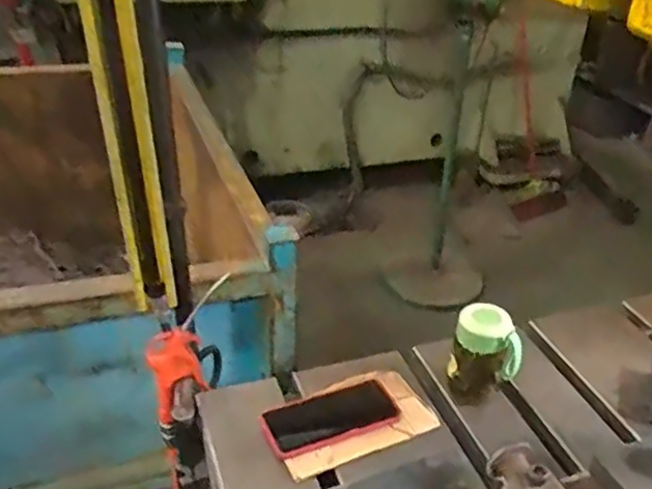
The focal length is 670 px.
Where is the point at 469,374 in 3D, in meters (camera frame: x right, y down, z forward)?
(0.187, 0.170, 0.853)

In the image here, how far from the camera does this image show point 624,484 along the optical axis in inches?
22.34

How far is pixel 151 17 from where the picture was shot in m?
0.789

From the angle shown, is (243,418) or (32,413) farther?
(32,413)

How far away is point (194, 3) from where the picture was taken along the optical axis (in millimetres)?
2789

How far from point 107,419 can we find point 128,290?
1.085 feet

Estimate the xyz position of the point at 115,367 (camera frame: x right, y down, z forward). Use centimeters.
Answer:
(-35.6, 21.0, 115.7)

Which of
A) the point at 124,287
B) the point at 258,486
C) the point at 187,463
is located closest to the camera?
the point at 258,486

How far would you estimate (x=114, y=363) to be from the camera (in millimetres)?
1149

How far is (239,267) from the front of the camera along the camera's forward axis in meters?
1.095

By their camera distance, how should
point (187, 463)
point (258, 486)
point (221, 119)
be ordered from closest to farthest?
point (258, 486) < point (187, 463) < point (221, 119)

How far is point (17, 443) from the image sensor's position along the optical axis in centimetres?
120.8

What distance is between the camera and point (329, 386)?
0.883 m

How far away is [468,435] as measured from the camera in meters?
0.884

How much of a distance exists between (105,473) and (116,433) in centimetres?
9.0

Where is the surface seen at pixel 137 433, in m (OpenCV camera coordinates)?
(-0.346, 0.350, 1.243)

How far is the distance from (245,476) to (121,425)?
494 mm

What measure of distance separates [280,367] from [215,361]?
16.5cm

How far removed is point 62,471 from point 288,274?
1.883ft

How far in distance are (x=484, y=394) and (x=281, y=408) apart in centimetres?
26.6

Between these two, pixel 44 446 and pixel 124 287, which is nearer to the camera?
pixel 124 287

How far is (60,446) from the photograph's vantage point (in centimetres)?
123.0

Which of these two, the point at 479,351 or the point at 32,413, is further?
the point at 32,413
